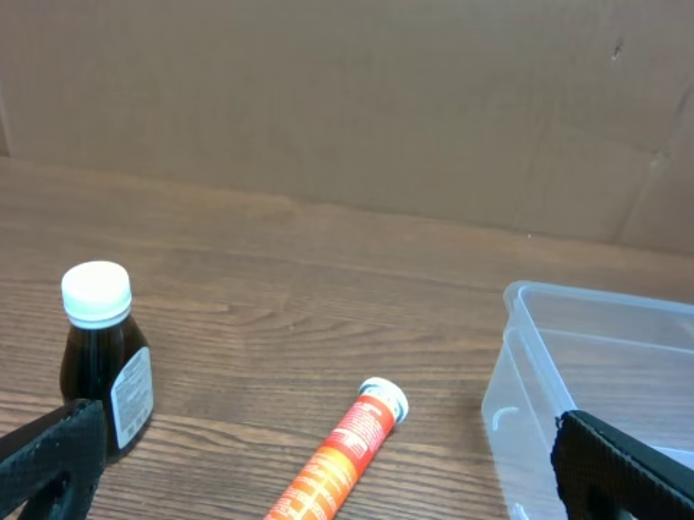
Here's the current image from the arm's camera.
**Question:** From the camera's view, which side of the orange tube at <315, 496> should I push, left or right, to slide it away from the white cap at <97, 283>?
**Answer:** Left.

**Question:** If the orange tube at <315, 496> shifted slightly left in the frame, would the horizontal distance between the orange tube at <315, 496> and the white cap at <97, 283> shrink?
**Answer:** Yes.

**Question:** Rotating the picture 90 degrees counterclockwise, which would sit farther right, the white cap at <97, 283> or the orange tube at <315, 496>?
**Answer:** The orange tube.

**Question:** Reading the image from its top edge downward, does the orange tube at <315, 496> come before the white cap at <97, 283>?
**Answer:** No.

